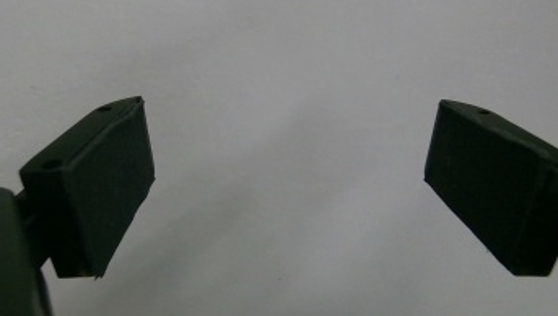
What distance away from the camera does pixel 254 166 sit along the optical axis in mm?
157

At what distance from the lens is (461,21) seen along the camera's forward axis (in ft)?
0.721

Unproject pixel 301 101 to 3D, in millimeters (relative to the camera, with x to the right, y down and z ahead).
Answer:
(11, -28, 175)

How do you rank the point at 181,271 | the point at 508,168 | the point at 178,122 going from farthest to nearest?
the point at 178,122 → the point at 181,271 → the point at 508,168

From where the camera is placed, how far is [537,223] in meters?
0.070

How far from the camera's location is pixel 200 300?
132mm

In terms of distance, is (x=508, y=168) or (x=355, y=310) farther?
(x=355, y=310)

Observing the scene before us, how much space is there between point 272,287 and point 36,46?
0.497ft

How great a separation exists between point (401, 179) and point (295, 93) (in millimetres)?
66

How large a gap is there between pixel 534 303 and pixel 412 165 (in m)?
0.078

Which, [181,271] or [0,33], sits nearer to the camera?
[181,271]

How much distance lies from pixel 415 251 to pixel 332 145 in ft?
0.194

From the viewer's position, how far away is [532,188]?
6.9cm

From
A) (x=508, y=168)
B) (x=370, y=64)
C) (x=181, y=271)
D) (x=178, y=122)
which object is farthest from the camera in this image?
(x=370, y=64)

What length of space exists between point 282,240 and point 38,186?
9.8cm

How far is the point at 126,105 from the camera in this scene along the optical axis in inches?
3.56

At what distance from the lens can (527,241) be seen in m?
0.072

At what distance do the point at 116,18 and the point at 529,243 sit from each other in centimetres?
18.8

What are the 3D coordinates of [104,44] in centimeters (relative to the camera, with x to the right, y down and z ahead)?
(-8.4, -5.4, 16.6)

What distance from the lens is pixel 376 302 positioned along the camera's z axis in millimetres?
145

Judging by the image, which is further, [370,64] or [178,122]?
[370,64]

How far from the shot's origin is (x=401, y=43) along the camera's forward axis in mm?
203

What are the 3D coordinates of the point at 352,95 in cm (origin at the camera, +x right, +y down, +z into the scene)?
(3.8, -3.2, 18.3)
